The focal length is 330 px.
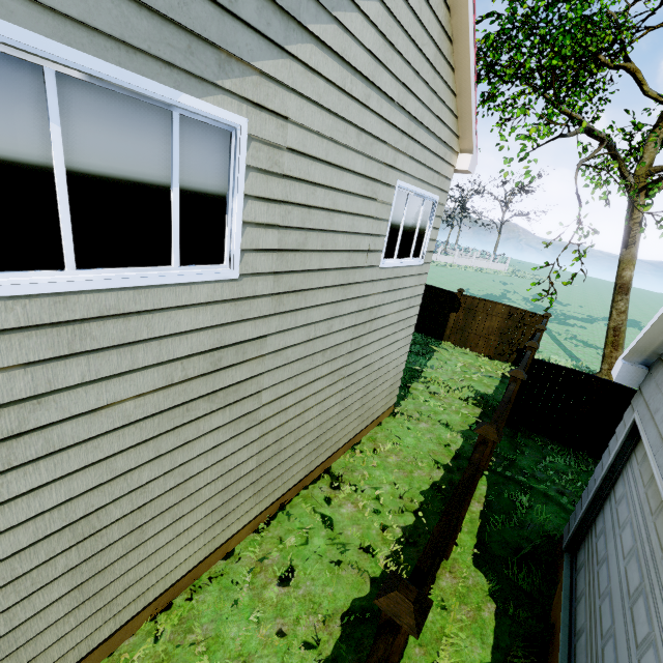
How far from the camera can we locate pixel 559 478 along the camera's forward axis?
24.7 feet

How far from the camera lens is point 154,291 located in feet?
8.87

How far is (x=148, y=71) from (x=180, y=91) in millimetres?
227

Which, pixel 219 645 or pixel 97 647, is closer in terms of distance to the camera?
pixel 97 647

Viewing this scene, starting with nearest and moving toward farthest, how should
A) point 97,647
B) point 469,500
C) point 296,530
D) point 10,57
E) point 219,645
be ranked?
point 10,57 → point 97,647 → point 219,645 → point 469,500 → point 296,530

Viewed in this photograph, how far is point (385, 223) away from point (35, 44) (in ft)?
14.4

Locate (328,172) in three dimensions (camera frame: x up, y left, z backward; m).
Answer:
(1.88, 0.03, -3.92)

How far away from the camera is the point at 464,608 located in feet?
15.1

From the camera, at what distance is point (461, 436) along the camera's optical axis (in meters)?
8.42

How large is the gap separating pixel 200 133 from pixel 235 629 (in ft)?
17.5

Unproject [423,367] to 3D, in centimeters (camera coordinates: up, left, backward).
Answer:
(-132, -340, -1228)

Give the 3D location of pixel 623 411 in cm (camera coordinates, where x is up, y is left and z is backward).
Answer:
(-192, -698, -793)

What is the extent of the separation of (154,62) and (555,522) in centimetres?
869

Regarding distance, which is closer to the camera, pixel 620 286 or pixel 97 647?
pixel 97 647

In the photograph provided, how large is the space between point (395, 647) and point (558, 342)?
70.8 ft

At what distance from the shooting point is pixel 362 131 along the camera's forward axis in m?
4.17

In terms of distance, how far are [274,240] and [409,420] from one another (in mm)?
6785

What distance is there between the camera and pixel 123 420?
2.84 metres

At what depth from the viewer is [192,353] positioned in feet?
10.5

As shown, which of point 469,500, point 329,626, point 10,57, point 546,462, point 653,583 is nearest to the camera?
point 10,57

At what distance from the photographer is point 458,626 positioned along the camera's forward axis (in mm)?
4258

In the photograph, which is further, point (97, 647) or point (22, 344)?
point (97, 647)

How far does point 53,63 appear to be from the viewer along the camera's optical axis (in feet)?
6.09
